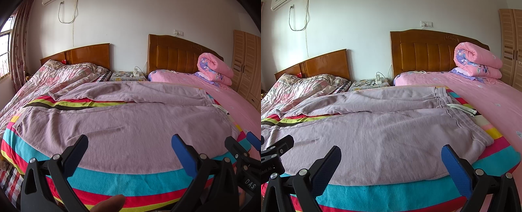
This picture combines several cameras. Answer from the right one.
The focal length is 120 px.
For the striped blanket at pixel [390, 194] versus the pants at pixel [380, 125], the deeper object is the pants.
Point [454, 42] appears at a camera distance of 4.8 feet.
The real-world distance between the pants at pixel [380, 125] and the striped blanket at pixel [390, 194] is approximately 0.7 feet.
